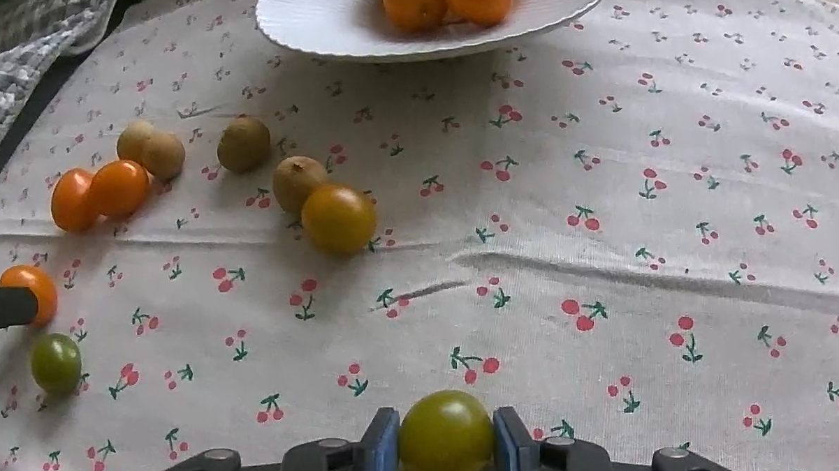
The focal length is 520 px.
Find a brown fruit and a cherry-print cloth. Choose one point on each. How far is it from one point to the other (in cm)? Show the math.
Brown fruit: pixel (300, 176), depth ≈ 21.4 cm
Cherry-print cloth: pixel (711, 217), depth ≈ 21.1 cm
Gap across the image ≈ 18.3 cm
Depth gap = 21.4 - 21.1 = 0.3 cm
Straight-line distance = √(gap across the image² + depth gap²) = √(18.3² + 0.3²) = 18.3 cm
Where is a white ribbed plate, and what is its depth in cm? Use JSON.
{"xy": [318, 6], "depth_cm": 28.6}
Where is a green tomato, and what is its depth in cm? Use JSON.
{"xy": [447, 437], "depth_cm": 13.4}
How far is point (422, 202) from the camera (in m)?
0.225
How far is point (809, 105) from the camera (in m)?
0.244
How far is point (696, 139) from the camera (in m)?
0.234
